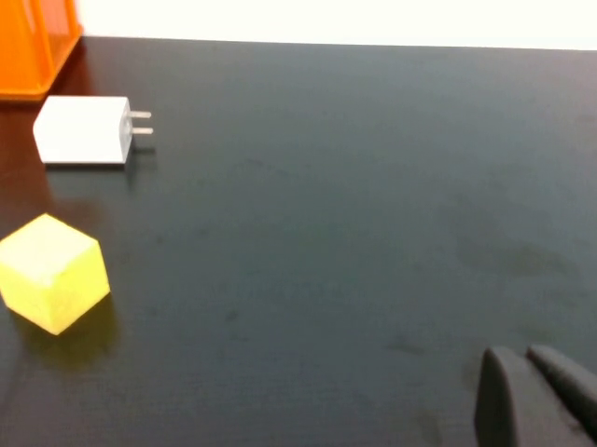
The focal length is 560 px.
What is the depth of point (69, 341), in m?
0.275
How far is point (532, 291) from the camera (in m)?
0.323
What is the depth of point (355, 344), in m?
0.286
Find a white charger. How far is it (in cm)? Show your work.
Position in the image: (83, 130)
Endpoints: (34, 129), (152, 129)
Size in pixels = 152 - 34 = 118 px
Actual size ≈ 7.7 cm
Depth = focal length · actual size / size in pixels = 560 · 7.7 / 118 = 36.5 cm
